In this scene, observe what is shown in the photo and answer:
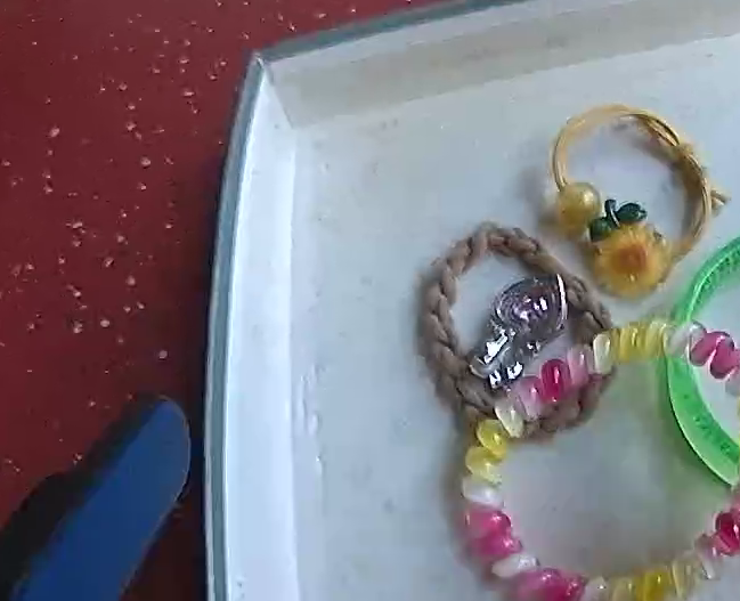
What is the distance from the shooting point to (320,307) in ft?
0.672

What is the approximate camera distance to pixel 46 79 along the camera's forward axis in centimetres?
33.6

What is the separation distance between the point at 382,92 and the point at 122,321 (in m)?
0.119

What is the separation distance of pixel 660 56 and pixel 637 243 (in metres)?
0.090

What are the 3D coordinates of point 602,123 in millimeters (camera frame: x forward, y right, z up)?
(209, 73, 55)

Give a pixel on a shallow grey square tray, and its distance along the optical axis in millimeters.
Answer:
(238,330), 177 millimeters

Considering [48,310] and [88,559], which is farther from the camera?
[48,310]

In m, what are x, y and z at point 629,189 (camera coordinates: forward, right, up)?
(0.193, 0.075, 0.031)

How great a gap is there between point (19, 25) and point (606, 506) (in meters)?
0.427

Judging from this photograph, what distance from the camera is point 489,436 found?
16.2 centimetres

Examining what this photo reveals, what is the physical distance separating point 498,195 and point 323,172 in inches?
2.43

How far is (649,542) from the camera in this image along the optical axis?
0.472 feet

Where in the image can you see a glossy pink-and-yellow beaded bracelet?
[615,592]

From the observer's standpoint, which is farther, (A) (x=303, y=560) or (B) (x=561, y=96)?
(B) (x=561, y=96)

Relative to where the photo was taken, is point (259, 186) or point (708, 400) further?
point (259, 186)

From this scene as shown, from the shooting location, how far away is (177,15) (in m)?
0.331

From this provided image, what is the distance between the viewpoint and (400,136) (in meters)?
0.233

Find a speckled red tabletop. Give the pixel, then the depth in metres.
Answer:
(10,159), 0.304 metres

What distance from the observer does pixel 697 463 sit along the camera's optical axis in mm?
149

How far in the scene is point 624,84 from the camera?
0.217m
